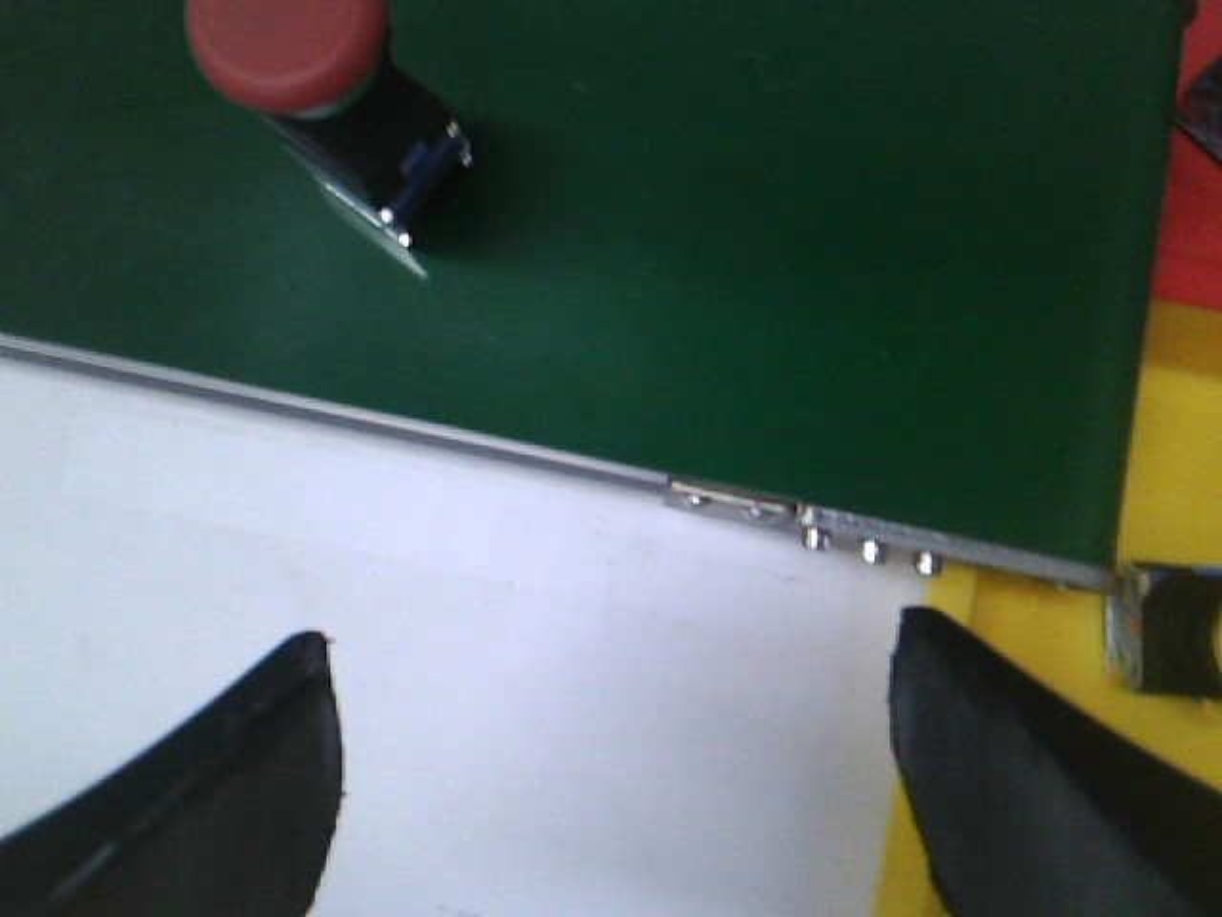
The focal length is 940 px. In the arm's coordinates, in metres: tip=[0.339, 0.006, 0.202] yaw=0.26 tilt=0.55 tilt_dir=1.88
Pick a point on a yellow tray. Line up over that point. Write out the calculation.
Yellow tray: at (1175, 461)
Going straight down, the gripper lands at: (644, 648)
Gap right in the picture ≈ 0.169 m
Gap up in the picture ≈ 0.054 m
Picture right, in the arm's axes = (cos(yaw), sin(yaw)) = (cos(0.26), sin(0.26)) = (0.966, 0.257)
Picture up, in the arm's axes = (-sin(yaw), cos(yaw)) = (-0.257, 0.966)
Move = gap right × picture right + gap up × picture up = 0.169 × (0.966, 0.257) + 0.054 × (-0.257, 0.966) = (0.149, 0.096) m
New position = tip + move = (0.339, 0.006) + (0.149, 0.096) = (0.488, 0.102) m
Length of the move = √(0.149² + 0.096²) = 0.177 m
Lined up before the move (within 0.02 m)? 0.177 ≥ 0.02, so no
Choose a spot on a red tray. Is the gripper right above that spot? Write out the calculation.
Red tray: at (1194, 258)
Going straight down, the gripper lands at: (644, 648)
Gap right in the picture ≈ 0.182 m
Gap up in the picture ≈ 0.120 m
Picture right, in the arm's axes = (cos(yaw), sin(yaw)) = (cos(0.26), sin(0.26)) = (0.966, 0.257)
Picture up, in the arm's axes = (-sin(yaw), cos(yaw)) = (-0.257, 0.966)
Move = gap right × picture right + gap up × picture up = 0.182 × (0.966, 0.257) + 0.120 × (-0.257, 0.966) = (0.145, 0.163) m
New position = tip + move = (0.339, 0.006) + (0.145, 0.163) = (0.484, 0.169) m
Length of the move = √(0.145² + 0.163²) = 0.218 m
Lined up (within 0.02 m)? 0.218 ≥ 0.02, so no
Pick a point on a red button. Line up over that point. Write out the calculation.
Red button: at (316, 86)
Going straight down, the gripper lands at: (644, 648)
Gap right in the picture ≈ -0.056 m
Gap up in the picture ≈ 0.108 m
Picture right, in the arm's axes = (cos(yaw), sin(yaw)) = (cos(0.26), sin(0.26)) = (0.966, 0.257)
Picture up, in the arm's axes = (-sin(yaw), cos(yaw)) = (-0.257, 0.966)
Move = gap right × picture right + gap up × picture up = -0.056 × (0.966, 0.257) + 0.108 × (-0.257, 0.966) = (-0.082, 0.090) m
New position = tip + move = (0.339, 0.006) + (-0.082, 0.090) = (0.257, 0.096) m
Length of the move = √((-0.082)² + 0.090²) = 0.122 m
Lined up before the move (within 0.02 m)? 0.122 ≥ 0.02, so no
